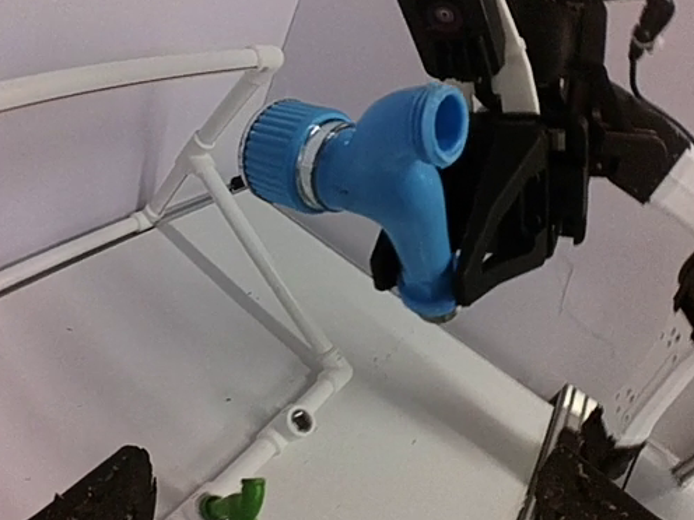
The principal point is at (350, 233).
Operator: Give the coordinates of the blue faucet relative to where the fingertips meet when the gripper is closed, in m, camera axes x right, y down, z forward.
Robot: (-0.013, -0.075, 0.056)
